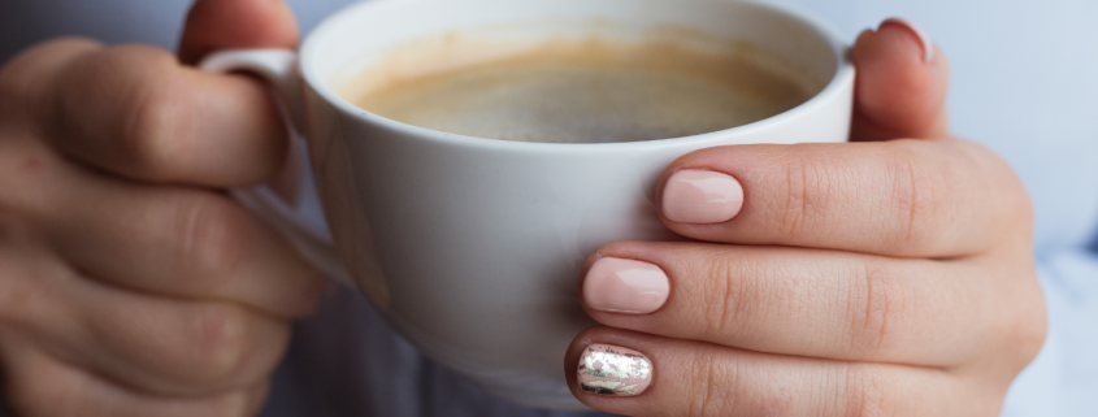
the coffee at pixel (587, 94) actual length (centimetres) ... 8.6
